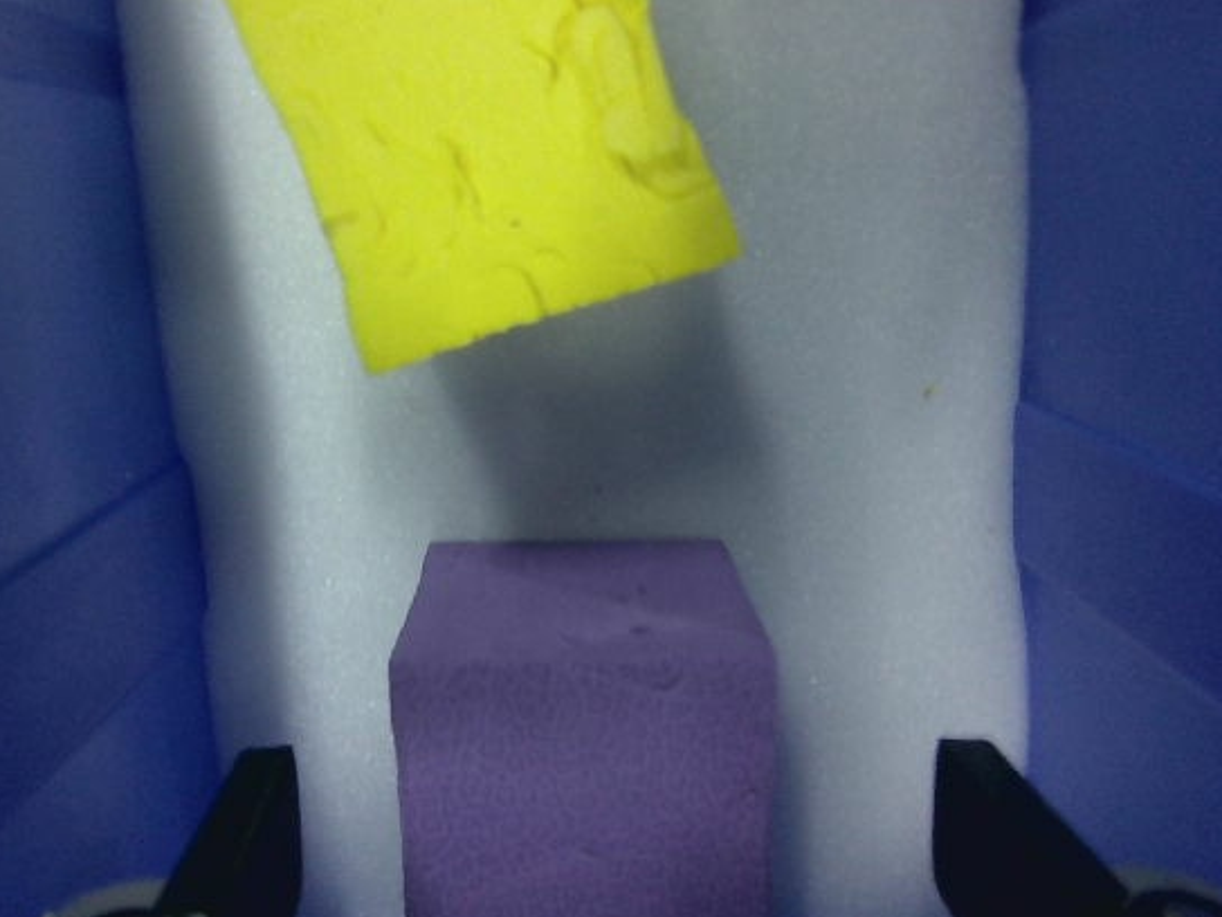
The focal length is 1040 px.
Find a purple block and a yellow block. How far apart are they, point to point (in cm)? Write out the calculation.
Purple block: pixel (576, 722), depth ≈ 15.7 cm
Yellow block: pixel (479, 124), depth ≈ 14.0 cm
Gap in the image plane ≈ 8.7 cm
Depth gap = 15.7 − 14.0 = 1.7 cm
Straight-line distance = √(gap in the image plane² + depth gap²) = √(8.7² + 1.7²) = 8.9 cm
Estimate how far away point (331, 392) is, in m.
0.21
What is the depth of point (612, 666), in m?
0.15
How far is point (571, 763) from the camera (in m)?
0.16
